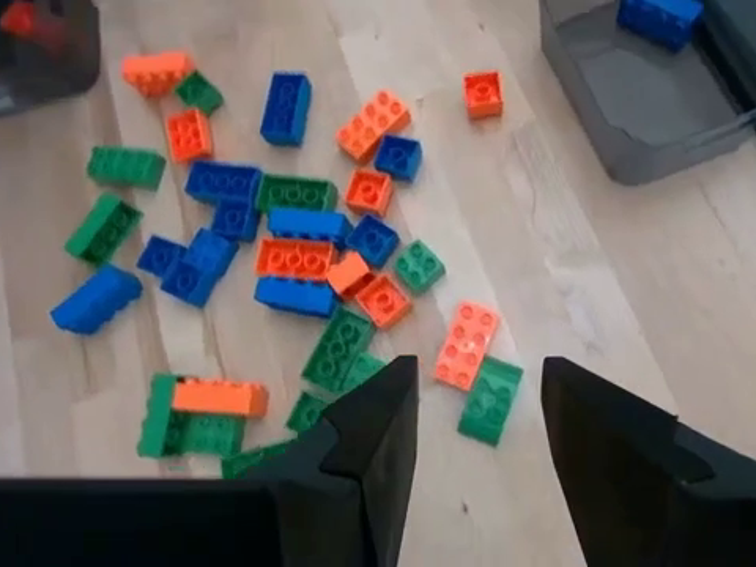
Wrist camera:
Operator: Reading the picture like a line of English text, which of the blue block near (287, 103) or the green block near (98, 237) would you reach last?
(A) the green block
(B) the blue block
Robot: B
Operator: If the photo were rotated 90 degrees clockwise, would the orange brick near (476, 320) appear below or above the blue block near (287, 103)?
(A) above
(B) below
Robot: B
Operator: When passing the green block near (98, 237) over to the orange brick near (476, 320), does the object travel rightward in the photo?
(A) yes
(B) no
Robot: A
